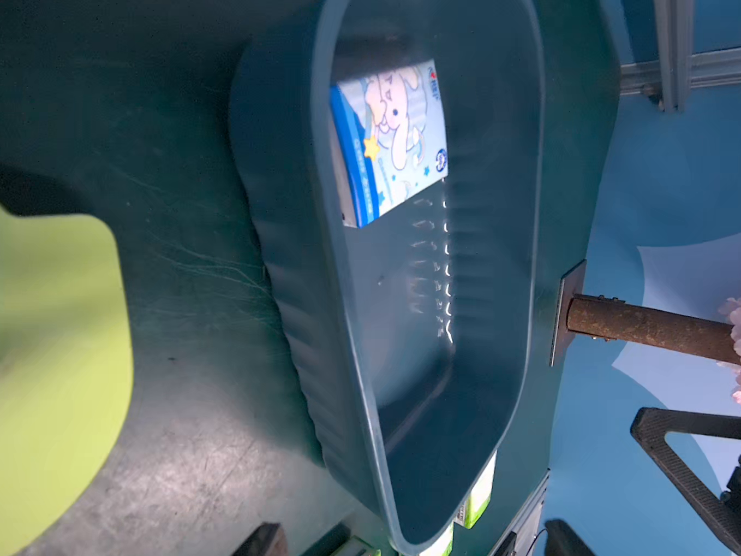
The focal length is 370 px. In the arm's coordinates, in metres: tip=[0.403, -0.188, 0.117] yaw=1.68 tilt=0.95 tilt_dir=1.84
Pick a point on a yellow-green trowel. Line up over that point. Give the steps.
Yellow-green trowel: pixel (14, 319)
Spot straight below the gripper: (212, 391)
Error right in the picture ≈ -0.047 m
Error up in the picture ≈ 0.047 m
Picture right, in the arm's axes = (cos(yaw), sin(yaw)) = (cos(1.68), sin(1.68)) = (-0.109, 0.994)
Picture up, in the arm's axes = (-sin(yaw), cos(yaw)) = (-0.994, -0.109)
Move = error right * picture right + error up * picture up = -0.047 * (-0.109, 0.994) + 0.047 * (-0.994, -0.109) = (-0.042, -0.052) m
New position = tip + move = (0.403, -0.188) + (-0.042, -0.052) = (0.361, -0.240) m
Distance to move = sqrt((-0.042)^2 + (-0.052)^2) = 0.067 m
Lined up before moving (within 0.02 m)? 0.067 >= 0.02, so no
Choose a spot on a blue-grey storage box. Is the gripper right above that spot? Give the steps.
Blue-grey storage box: pixel (403, 299)
Spot straight below the gripper: (212, 391)
Error right in the picture ≈ 0.120 m
Error up in the picture ≈ 0.009 m
Picture right, in the arm's axes = (cos(yaw), sin(yaw)) = (cos(1.68), sin(1.68)) = (-0.109, 0.994)
Picture up, in the arm's axes = (-sin(yaw), cos(yaw)) = (-0.994, -0.109)
Move = error right * picture right + error up * picture up = 0.120 * (-0.109, 0.994) + 0.009 * (-0.994, -0.109) = (-0.022, 0.118) m
New position = tip + move = (0.403, -0.188) + (-0.022, 0.118) = (0.381, -0.070) m
Distance to move = sqrt((-0.022)^2 + 0.118^2) = 0.120 m
Lined up (within 0.02 m)? 0.120 >= 0.02, so no
